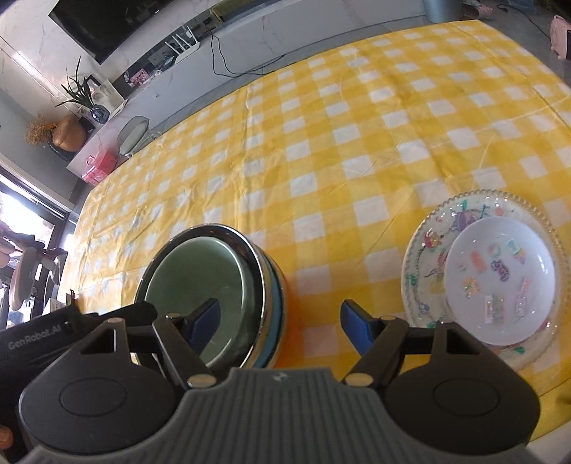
Prompt: Camera-to-spot at (110,339) range in mm? Leave out the unit.
Response: 72

Prompt: Camera-to-spot at (212,70) range in mm? Leave out the unit.
Response: 1416

Prompt: Camera-to-spot at (324,281) range in mm? Leave out the unit.
Response: 235

Prompt: Camera-to-spot at (413,199) range in mm? Leave out the unit.
Response: 227

Prompt: Camera-to-spot at (294,68) range in mm? Leave out the unit.
Response: 428

